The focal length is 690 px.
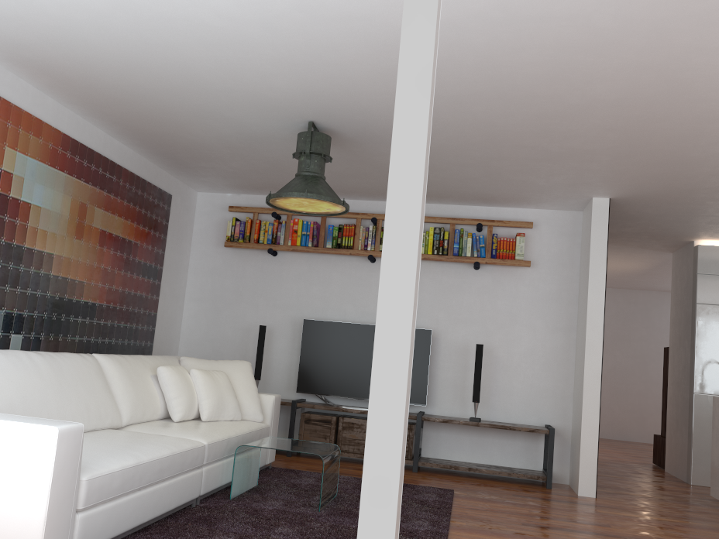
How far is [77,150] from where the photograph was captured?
495 centimetres

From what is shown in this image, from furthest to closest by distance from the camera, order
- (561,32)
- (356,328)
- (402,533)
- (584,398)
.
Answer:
(356,328), (584,398), (402,533), (561,32)

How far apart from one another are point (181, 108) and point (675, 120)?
122 inches

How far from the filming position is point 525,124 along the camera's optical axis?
14.3 ft

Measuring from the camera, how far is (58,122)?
186 inches

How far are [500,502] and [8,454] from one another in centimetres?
359

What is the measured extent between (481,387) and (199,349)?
281 cm

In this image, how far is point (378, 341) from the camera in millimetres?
1637

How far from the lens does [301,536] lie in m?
3.52

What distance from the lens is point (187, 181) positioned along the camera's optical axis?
264 inches

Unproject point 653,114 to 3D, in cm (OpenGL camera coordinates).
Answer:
(170, 90, -401)

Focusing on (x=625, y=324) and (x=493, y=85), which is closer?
(x=493, y=85)

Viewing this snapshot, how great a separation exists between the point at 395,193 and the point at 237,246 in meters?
5.32

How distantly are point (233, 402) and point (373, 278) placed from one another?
222cm

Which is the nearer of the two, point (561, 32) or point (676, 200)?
point (561, 32)

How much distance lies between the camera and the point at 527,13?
9.88 ft

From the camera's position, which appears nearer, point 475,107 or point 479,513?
point 475,107

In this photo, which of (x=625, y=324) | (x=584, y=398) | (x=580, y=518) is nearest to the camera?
(x=580, y=518)

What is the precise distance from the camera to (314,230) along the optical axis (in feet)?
21.9

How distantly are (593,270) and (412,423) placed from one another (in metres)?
2.10

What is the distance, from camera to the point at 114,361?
4.29 m

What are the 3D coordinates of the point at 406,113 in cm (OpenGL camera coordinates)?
(12, 39, -170)

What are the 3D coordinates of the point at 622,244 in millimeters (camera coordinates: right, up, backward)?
(3001, 287, -7897)
